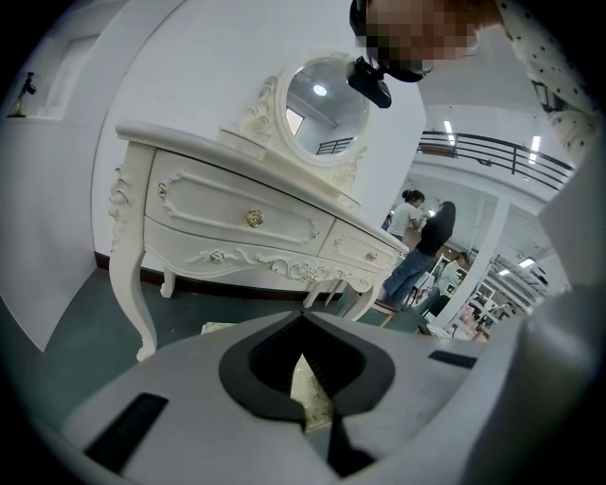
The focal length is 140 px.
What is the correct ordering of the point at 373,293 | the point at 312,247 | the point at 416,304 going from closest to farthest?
the point at 312,247
the point at 373,293
the point at 416,304

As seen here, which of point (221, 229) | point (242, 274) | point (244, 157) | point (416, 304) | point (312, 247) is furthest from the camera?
point (416, 304)

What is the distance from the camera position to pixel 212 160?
0.174m

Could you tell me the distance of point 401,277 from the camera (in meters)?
1.427

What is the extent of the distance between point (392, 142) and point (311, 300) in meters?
1.288

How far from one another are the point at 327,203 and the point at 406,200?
1.868 meters

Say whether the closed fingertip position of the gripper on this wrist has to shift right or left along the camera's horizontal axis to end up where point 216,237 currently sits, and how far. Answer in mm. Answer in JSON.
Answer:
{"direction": "left", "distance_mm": 160}

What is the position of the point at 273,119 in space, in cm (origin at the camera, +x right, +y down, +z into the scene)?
(-11.4, -50.2, 47.9)

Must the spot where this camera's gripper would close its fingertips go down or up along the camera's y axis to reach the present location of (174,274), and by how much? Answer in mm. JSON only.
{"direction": "down", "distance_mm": 106}

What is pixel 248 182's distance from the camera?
0.219m

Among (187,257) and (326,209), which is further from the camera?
(326,209)

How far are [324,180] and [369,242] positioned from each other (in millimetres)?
324

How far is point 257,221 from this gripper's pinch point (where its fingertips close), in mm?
182

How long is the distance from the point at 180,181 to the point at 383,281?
31.17 inches

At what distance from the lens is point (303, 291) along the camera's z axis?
109.6cm

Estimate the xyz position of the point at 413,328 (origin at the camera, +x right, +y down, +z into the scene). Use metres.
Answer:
(1.513, 1.167, 1.466)

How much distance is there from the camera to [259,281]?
0.887 m

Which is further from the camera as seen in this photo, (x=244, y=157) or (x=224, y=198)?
(x=224, y=198)

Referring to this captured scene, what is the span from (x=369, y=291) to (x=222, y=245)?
0.665 meters

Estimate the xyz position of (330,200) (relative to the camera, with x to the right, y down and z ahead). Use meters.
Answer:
(0.066, -0.092, 0.306)

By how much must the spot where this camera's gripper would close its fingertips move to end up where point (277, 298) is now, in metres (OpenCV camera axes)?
(-0.177, 0.363, 0.887)

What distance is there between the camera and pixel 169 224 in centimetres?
18.9

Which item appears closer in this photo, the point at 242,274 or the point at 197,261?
the point at 197,261

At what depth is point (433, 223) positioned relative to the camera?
1.212m

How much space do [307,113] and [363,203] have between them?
12.715 feet

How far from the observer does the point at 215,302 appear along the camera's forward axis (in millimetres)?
741

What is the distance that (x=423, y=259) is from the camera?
1281mm
